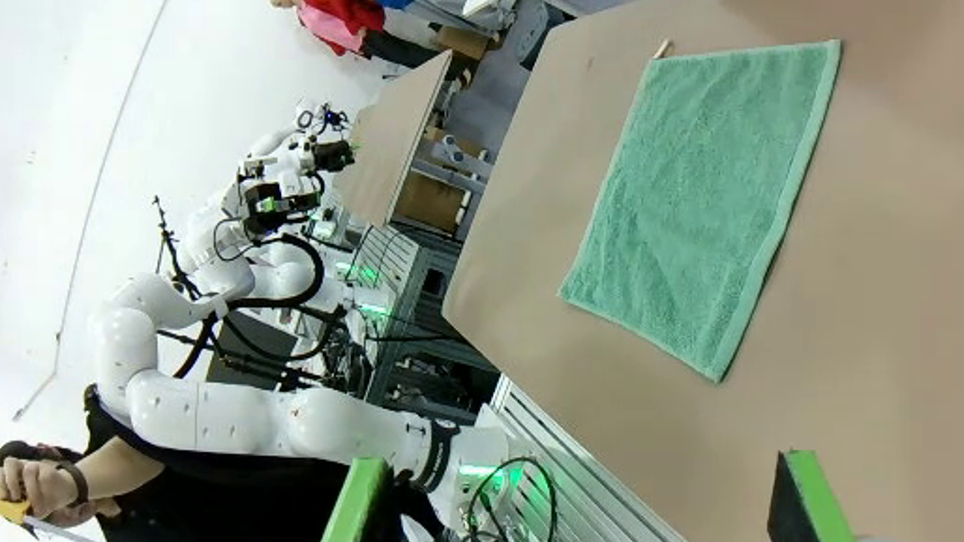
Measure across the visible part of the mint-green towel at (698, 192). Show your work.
Real size ≈ 33.7 cm
Edges: (643, 336), (754, 49)
Size in the image = √((754 − 643)² + (336 − 49)²) = 308 px
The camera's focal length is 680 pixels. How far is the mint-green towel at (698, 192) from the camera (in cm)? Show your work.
Depth = focal length × real size / size in the image = 680 × 33.7 / 308 = 74.4 cm
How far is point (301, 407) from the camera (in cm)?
101.6
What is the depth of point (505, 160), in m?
1.237
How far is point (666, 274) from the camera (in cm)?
71.5
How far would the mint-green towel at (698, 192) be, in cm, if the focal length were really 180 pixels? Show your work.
Depth = focal length × real size / size in the image = 180 × 33.7 / 308 = 19.7 cm
